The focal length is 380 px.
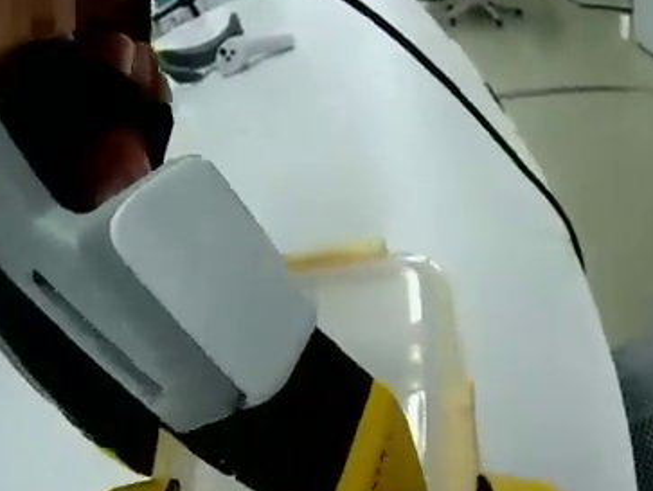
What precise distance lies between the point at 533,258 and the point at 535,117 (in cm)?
164.0

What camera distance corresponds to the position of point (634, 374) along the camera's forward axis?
14.7cm

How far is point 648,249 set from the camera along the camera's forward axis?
3.123 ft

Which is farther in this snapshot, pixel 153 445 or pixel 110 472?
pixel 110 472

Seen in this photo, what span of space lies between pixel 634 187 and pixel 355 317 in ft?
4.878

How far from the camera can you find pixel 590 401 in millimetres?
145

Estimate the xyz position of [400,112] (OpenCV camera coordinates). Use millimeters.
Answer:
(69, -129, 346)

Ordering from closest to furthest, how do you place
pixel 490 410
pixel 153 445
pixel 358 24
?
pixel 153 445 < pixel 490 410 < pixel 358 24

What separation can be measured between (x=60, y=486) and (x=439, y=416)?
30.1 cm

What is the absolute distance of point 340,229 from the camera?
27.2 centimetres

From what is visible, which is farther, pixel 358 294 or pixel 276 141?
pixel 276 141

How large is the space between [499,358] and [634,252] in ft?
4.007

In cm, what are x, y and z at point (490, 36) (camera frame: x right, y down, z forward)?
(105.9, -142.9, 209.8)

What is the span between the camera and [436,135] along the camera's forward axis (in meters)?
0.308

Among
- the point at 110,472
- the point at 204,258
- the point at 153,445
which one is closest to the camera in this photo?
the point at 204,258

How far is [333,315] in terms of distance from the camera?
0.228 metres

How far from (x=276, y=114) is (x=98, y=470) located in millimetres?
399

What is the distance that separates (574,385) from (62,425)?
15.04 inches

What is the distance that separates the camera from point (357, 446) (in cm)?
6.2

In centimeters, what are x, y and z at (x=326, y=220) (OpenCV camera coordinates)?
(0.0, -1.9, 28.3)

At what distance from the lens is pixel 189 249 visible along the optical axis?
0.159ft

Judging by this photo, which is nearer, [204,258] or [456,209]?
[204,258]

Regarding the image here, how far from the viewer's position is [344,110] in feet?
1.245
